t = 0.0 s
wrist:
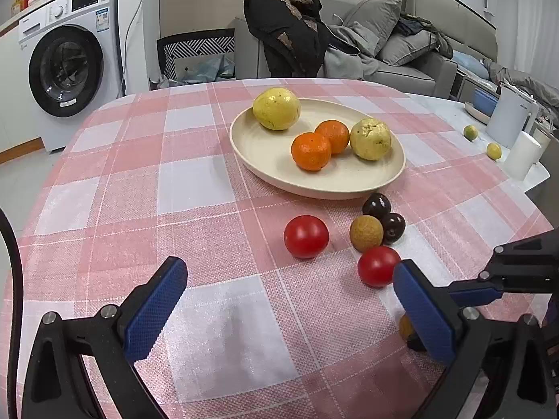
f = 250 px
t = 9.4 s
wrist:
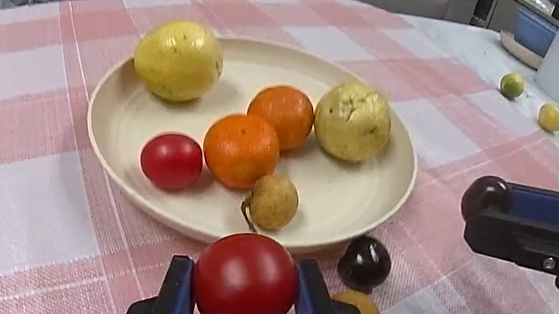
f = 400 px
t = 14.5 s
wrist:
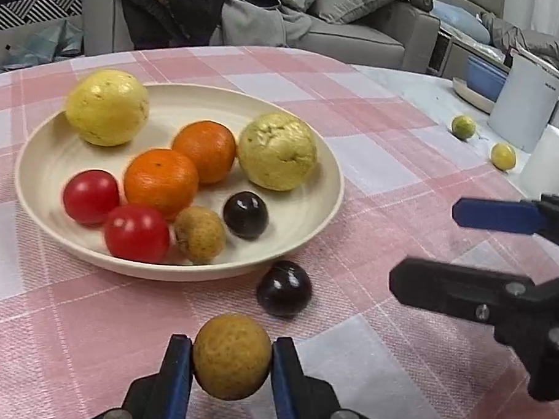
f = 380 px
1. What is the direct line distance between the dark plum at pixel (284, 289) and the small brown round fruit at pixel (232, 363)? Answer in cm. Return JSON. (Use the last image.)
{"estimate_cm": 6.0}
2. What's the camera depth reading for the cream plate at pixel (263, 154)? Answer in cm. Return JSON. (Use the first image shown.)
{"estimate_cm": 26.1}
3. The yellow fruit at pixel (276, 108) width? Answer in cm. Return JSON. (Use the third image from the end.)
{"estimate_cm": 5.3}
